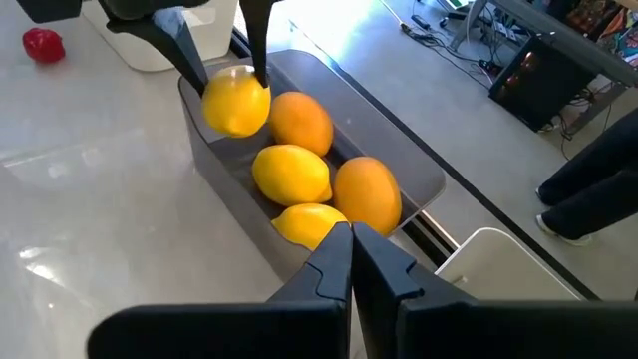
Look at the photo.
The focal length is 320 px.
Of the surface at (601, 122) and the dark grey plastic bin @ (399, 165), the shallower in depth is the dark grey plastic bin @ (399, 165).
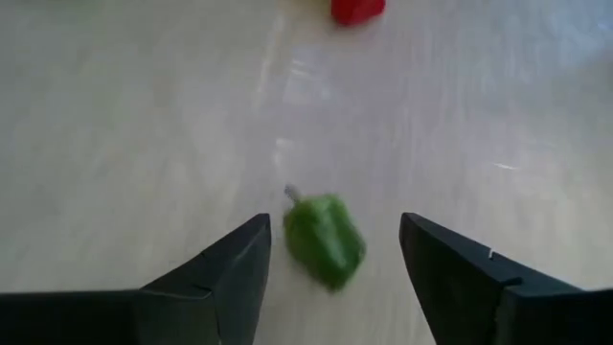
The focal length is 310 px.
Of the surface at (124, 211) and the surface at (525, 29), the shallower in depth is the surface at (124, 211).
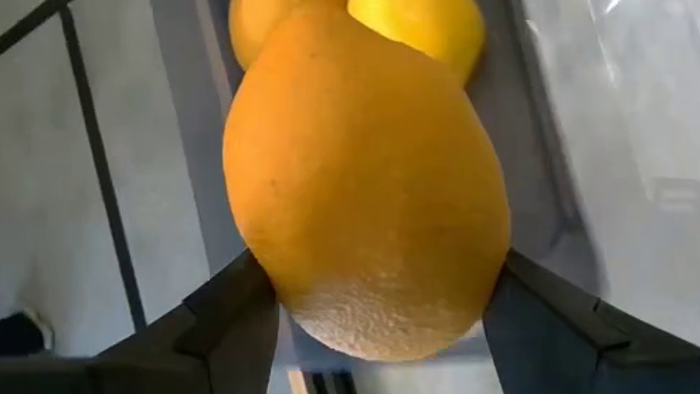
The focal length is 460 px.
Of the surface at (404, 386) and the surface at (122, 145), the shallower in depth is the surface at (404, 386).
